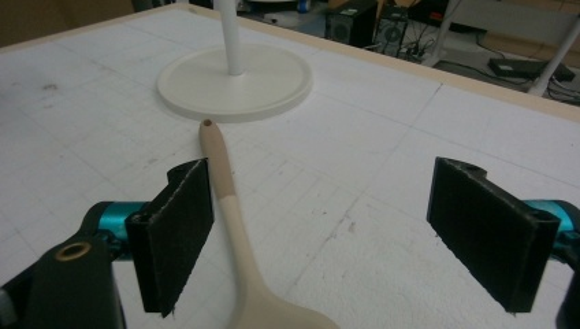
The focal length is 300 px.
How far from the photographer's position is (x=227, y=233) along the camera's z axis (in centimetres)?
23.0

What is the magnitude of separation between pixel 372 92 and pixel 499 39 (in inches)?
95.30

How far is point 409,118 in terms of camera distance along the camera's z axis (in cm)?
35.0

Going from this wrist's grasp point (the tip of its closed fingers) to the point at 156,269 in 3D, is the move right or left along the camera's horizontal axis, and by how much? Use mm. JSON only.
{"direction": "left", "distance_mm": 39}

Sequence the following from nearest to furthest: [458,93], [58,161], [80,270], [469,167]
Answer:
1. [80,270]
2. [469,167]
3. [58,161]
4. [458,93]

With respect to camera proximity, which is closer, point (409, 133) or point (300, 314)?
point (300, 314)

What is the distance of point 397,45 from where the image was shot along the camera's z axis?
1707mm

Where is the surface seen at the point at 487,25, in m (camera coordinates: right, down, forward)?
(1.104, -0.773, 1.646)

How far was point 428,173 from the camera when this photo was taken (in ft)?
0.923

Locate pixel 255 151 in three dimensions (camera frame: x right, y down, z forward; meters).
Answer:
(-0.035, -0.013, 0.302)

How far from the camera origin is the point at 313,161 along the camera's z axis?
0.293m

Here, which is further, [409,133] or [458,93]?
[458,93]

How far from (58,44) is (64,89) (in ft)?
0.624

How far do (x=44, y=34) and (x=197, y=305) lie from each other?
6.153ft

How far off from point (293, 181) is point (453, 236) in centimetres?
19.0

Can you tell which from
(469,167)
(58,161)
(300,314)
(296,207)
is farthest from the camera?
(58,161)

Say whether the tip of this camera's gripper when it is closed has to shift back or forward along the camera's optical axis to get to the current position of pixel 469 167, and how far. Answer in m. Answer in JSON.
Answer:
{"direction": "back", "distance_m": 0.026}

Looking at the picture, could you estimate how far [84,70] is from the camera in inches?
17.22

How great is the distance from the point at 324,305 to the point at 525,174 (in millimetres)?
236

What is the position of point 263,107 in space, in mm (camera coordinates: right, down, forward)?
(-30, -65, 342)

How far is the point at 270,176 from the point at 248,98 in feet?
0.414

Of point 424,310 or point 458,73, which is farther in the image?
point 458,73

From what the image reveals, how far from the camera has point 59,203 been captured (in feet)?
0.819

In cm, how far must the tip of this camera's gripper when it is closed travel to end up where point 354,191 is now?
16.0

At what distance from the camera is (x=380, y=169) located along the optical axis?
0.285 metres

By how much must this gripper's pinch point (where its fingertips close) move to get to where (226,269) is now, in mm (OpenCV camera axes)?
(-53, 67, 96)

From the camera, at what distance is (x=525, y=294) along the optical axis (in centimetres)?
6.6
